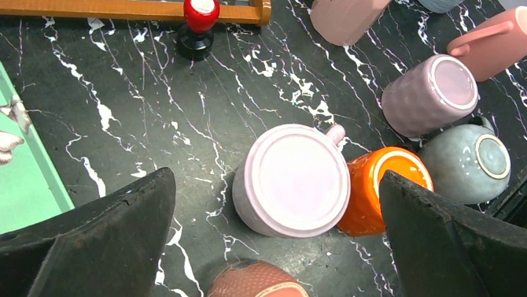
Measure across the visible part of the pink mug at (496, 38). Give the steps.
Physical span ≈ 7.7 cm
Endpoints: (486, 20), (511, 64)
Apparent span = √((511 − 486)² + (64 − 20)²) = 51 px
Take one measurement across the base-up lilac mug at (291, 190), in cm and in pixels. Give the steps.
Physical span ≈ 10.0 cm
Endpoints: (291, 124), (291, 237)
Apparent span = 237 − 124 = 113 px
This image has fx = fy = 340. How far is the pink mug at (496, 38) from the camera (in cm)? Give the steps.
Distance = focal length × physical span ÷ apparent span = 340 × 7.7 ÷ 51 = 51.3 cm
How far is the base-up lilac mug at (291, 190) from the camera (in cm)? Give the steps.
Distance = focal length × physical span ÷ apparent span = 340 × 10.0 ÷ 113 = 30.1 cm
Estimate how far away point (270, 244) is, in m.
0.357
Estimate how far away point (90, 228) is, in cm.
8.4
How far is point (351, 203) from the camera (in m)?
0.347
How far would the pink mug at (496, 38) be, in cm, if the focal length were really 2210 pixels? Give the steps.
Distance = focal length × physical span ÷ apparent span = 2210 × 7.7 ÷ 51 = 333.7 cm
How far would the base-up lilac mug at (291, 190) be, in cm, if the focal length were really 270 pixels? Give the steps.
Distance = focal length × physical span ÷ apparent span = 270 × 10.0 ÷ 113 = 23.9 cm
